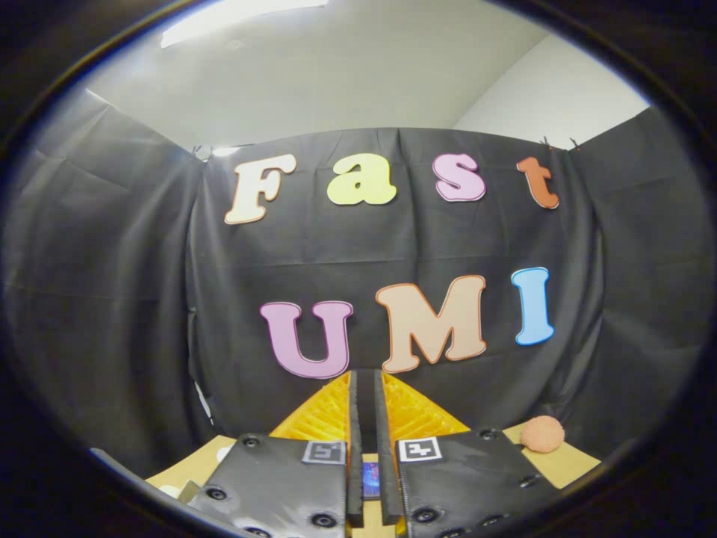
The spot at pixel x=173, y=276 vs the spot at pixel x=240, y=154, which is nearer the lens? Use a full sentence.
Between the spot at pixel x=240, y=154 and the spot at pixel x=173, y=276, the nearer to the camera turns out to be the spot at pixel x=173, y=276.
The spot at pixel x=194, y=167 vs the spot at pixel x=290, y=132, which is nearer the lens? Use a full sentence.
Between the spot at pixel x=290, y=132 and the spot at pixel x=194, y=167, the nearer to the camera turns out to be the spot at pixel x=194, y=167.
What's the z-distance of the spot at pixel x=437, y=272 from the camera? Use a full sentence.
Along the camera's viewing axis, the spot at pixel x=437, y=272 is 74.2 centimetres out.
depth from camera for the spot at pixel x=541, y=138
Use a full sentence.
The image puts the spot at pixel x=541, y=138 at a depth of 80.0 centimetres.
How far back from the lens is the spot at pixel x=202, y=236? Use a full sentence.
The distance between the camera and the spot at pixel x=202, y=236 comes out to 81.2 centimetres.
